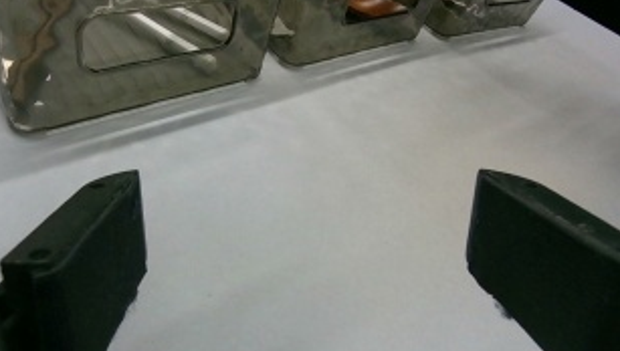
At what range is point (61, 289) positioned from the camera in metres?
0.058

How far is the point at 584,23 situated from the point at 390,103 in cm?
38.5

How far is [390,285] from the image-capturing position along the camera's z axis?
0.211 m

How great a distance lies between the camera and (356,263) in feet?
0.702

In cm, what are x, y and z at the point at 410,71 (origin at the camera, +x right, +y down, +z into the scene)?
(7.9, -8.2, 35.2)

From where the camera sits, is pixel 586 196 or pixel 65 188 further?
pixel 586 196

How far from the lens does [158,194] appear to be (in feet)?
0.670

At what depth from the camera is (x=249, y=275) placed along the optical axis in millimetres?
192

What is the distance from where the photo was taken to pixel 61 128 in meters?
0.212

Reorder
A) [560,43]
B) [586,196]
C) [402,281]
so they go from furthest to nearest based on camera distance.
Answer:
[560,43]
[586,196]
[402,281]

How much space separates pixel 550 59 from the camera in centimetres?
44.5

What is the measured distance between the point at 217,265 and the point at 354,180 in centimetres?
9.7

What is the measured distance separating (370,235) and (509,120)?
18.3 cm

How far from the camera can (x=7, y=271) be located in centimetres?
5.8

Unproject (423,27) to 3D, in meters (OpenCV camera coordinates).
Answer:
(0.104, -0.138, 0.412)

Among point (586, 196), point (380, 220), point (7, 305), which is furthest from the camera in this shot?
point (586, 196)

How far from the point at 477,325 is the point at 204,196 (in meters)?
0.142

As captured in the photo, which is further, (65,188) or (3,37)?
(65,188)

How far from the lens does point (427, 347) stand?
0.642 ft

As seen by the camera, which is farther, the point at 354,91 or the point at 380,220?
the point at 354,91

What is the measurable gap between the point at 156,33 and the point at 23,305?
25.5 centimetres

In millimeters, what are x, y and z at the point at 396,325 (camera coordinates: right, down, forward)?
(38, 66, 198)

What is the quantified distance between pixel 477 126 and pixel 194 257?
229 mm
